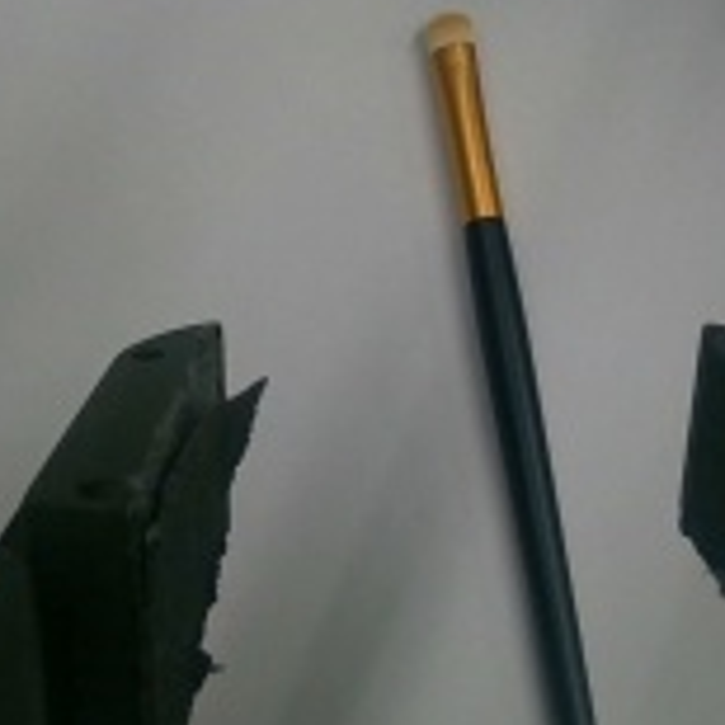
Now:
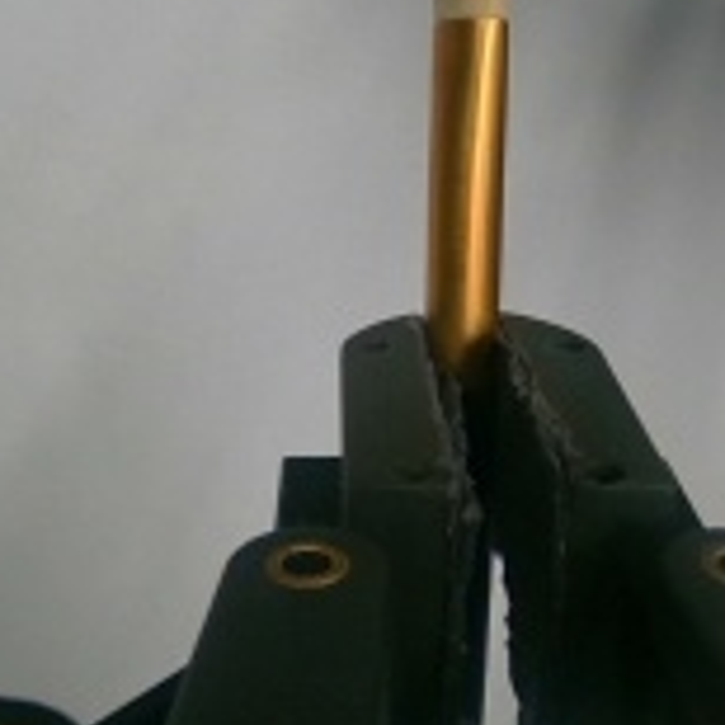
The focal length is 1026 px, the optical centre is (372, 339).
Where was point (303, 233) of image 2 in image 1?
[363, 0]
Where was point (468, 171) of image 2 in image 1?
moved
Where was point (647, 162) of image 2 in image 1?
out of view
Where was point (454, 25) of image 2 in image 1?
moved
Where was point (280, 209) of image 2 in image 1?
out of view
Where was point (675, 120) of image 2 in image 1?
out of view
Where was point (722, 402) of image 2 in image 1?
out of view
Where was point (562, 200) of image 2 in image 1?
out of view
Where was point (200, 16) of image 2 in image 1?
out of view
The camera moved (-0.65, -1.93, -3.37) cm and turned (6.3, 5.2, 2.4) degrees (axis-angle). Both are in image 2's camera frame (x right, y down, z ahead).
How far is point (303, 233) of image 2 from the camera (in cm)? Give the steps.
In image 1: (363, 0)
Lens distortion: small
Without the rotation = (363, 0) rotated by (-6.3, -5.2, -2.4) degrees = (260, 122)
Parallax in y = 122 - 233 = -111 px
Pixels from centre = 122 - 339 = -217 px
Depth = (focal length * move down - pixels from centre * move ahead) / parallax = (1026 * (-1.93) - (-217) * (-3.37)) / (-111) = (-1980.18 - 731.29) / (-111) = -2711.47 / (-111) = 24.4 cm
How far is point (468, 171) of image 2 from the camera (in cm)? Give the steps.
In image 1: it moved, so can't triangulate
Estimated depth: about 9.1 cm
